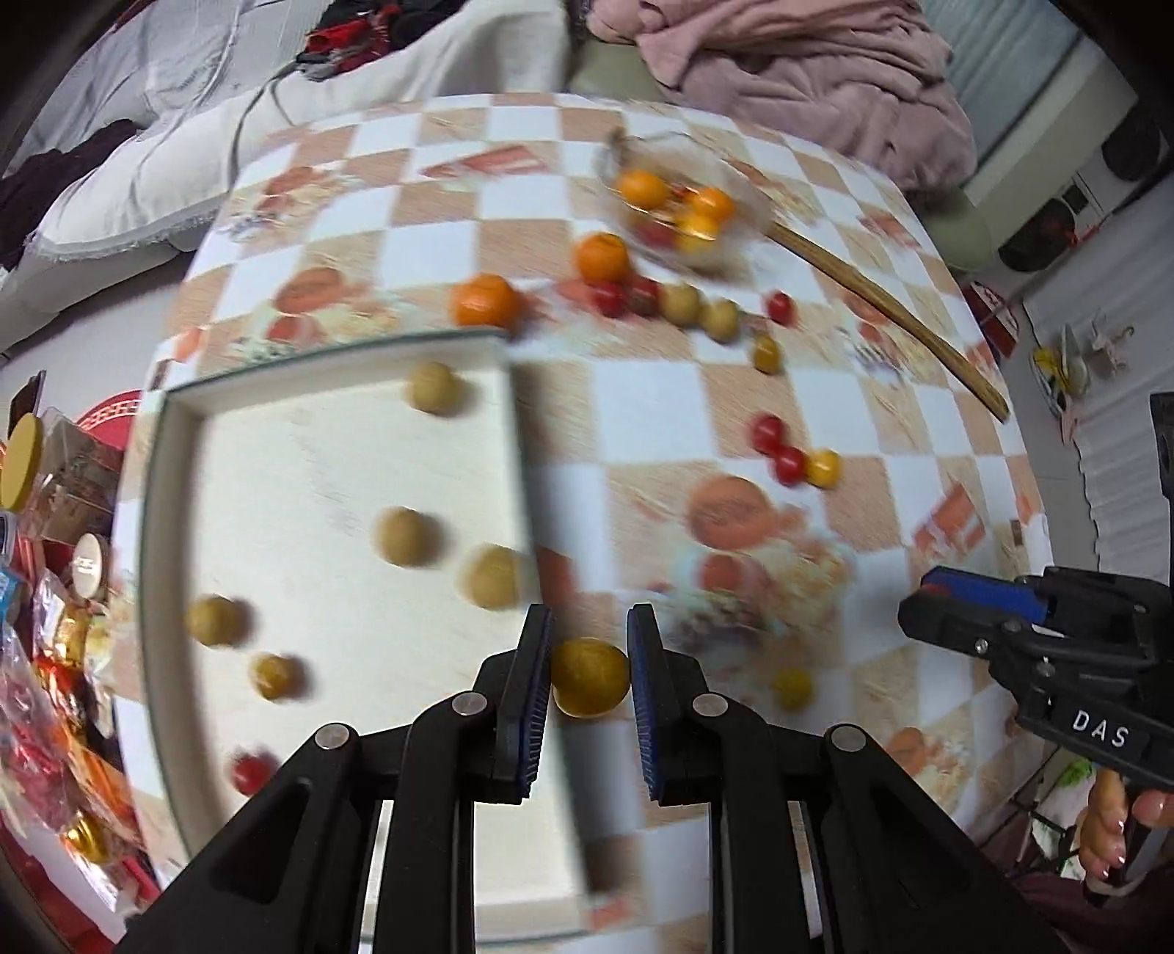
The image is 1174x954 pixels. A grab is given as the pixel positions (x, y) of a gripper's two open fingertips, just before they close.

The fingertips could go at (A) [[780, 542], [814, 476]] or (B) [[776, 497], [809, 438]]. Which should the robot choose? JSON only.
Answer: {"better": "B", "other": "finger_hits_object"}

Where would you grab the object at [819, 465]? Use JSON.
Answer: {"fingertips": [[777, 503], [797, 433]]}

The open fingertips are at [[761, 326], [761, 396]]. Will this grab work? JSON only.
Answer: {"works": true}

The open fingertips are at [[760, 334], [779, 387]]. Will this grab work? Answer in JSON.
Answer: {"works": true}

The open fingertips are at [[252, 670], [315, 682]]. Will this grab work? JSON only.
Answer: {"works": true}

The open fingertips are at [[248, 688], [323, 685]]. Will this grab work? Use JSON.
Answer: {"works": true}

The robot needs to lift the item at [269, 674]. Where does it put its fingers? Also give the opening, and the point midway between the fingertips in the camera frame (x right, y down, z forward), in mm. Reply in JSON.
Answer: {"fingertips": [[241, 674], [327, 674]], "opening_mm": 52, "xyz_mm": [-147, 83, 167]}

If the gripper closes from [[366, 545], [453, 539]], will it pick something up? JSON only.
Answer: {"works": true}

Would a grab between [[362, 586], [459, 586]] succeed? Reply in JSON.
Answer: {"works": false, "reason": "slips"}

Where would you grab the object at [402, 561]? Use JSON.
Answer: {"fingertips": [[367, 543], [451, 543]]}

